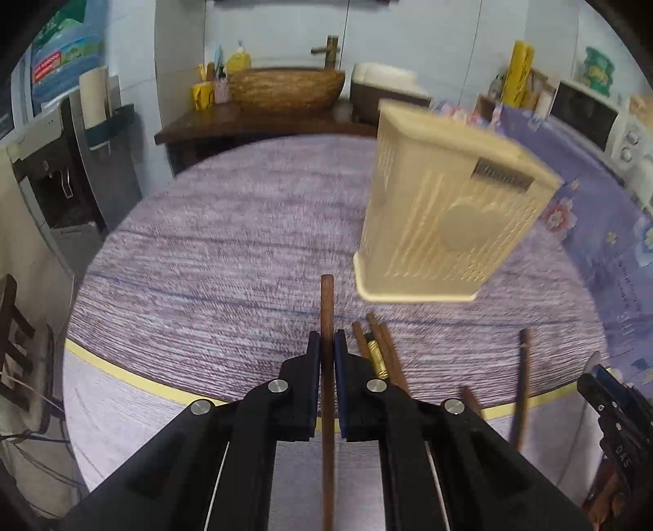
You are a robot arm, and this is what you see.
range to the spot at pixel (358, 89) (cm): 52.8
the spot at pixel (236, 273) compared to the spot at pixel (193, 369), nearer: spot at pixel (193, 369)
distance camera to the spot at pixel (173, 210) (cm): 28.0
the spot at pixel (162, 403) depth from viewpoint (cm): 14.2
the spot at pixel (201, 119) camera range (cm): 59.7
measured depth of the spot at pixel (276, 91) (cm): 53.5
